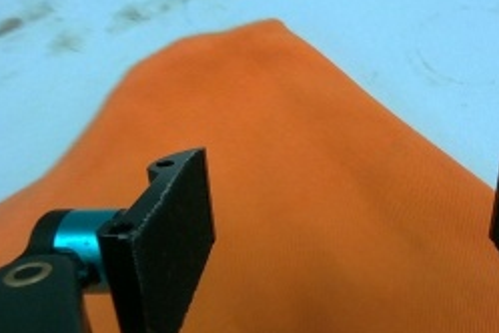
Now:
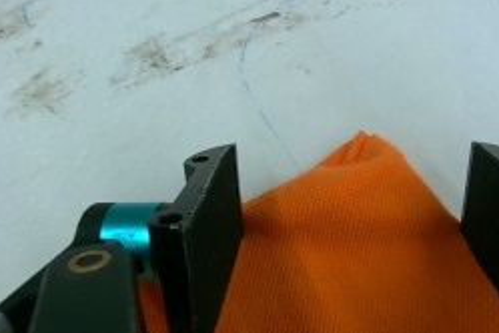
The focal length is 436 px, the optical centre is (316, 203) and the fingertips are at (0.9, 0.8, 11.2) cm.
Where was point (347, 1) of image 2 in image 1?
out of view
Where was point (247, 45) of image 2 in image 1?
[188, 1]
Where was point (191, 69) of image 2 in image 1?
[155, 18]
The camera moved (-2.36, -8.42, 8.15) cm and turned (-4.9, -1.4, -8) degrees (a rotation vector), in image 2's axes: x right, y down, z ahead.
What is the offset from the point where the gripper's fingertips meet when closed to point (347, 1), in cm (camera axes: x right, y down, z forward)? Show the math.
In image 1: out of view, so can't triangulate
Depth by eye ≈ 14.6 cm
Right of the camera = (x - centre x) · depth / focal length = (347 - 316) · 14.6 / 436 = 1.0 cm
Down from the camera = (y - centre y) · depth / focal length = (1 - 203) · 14.6 / 436 = -6.8 cm
Offset = (right, down, depth) - fingertips = (1.0, -6.8, 14.6) - (0.9, 0.8, 11.2) = (0.1, -7.6, 3.4) cm
Between the fingers? no
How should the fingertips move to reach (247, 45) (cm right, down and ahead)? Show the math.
In image 1: (188, 1)
Lens distortion: small
Corrected for the turn = (188, 1) rotated by (4.9, 1.4, 8) degrees = (227, -61)
Shift in y = -61 - 45 = -106 px
Pixels from centre = -61 - 203 = -264 px
Depth = (focal length · move down - pixels from centre · move ahead) / shift = (436 · (-8.42) - (-264) · 8.15) / (-106) = (-3671.12 - (-2151.6)) / (-106) = -1519.52 / (-106) = 14.3 cm
Right of the camera = (x - centre x) · depth / focal length = (247 - 316) · 14.3 / 436 = -2.3 cm
Down from the camera = (y - centre y) · depth / focal length = (45 - 203) · 14.3 / 436 = -5.2 cm
Offset = (right, down, depth) - fingertips = (-2.3, -5.2, 14.3) - (0.9, 0.8, 11.2) = (-3.2, -6.0, 3.1) cm
Between the fingers? no
